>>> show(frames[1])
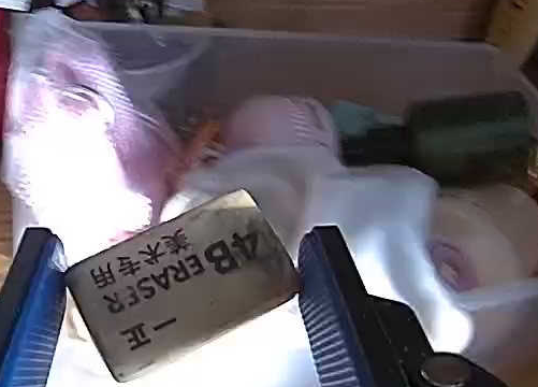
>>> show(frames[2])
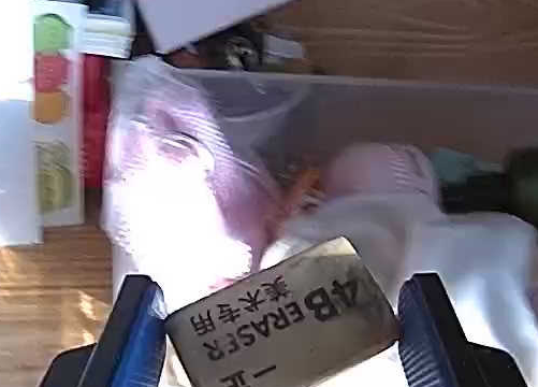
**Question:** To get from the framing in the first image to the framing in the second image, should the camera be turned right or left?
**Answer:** Left.

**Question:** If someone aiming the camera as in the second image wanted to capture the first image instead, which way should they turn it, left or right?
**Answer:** Right.

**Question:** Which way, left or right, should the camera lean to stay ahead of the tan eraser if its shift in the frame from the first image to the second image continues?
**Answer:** Right.

